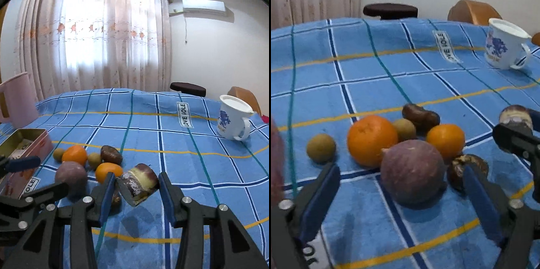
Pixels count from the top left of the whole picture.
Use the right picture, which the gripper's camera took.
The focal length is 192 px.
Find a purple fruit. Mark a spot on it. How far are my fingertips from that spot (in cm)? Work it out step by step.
Where the fingertips would meet: at (400, 164), depth ≈ 13.1 cm
Purple fruit: at (412, 172), depth ≈ 12.3 cm
Ahead = object depth - fingertip depth = 12.3 - 13.1 = -0.8 cm
Right of the fingertips ≈ 0.8 cm
Down from the fingertips ≈ 0.4 cm
Total distance = √(ahead² + right² + down²) = √((-0.8)² + 0.8² + 0.4²) = 1.2 cm
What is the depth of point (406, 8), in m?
1.86
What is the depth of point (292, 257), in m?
0.04
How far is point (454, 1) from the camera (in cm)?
206.2
